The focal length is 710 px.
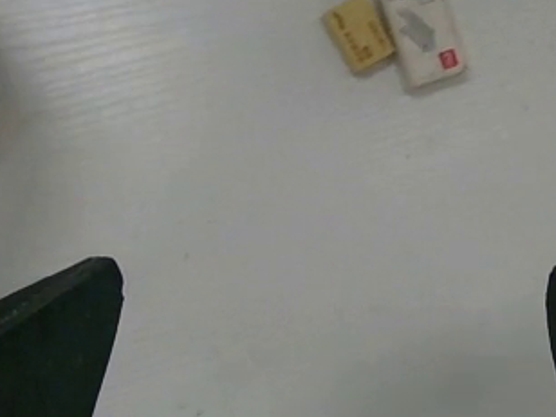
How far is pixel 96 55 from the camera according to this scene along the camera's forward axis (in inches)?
13.02

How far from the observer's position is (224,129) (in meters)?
0.34

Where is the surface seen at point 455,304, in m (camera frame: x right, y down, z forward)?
(0.088, 0.047, 0.344)

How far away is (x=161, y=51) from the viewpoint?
0.33m

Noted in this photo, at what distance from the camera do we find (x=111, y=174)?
0.33 meters

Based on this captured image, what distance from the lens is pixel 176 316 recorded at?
1.096 feet

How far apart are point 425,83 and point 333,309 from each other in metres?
0.12

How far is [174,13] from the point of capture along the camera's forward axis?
1.092 feet

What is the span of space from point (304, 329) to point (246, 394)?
40 millimetres

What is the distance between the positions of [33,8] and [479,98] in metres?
0.21

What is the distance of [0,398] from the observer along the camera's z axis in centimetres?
10.7

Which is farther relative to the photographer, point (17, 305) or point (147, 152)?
point (147, 152)

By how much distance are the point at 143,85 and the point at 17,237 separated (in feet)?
0.29

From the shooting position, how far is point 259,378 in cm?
33.7

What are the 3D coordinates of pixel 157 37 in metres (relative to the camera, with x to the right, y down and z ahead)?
(-0.055, -0.079, 0.332)

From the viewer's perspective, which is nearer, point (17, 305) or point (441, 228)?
point (17, 305)

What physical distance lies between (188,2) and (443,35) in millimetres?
121

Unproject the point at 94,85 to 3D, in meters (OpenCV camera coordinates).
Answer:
(-0.083, -0.056, 0.331)

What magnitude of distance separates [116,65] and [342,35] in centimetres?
10.5

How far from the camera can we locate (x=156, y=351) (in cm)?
33.3
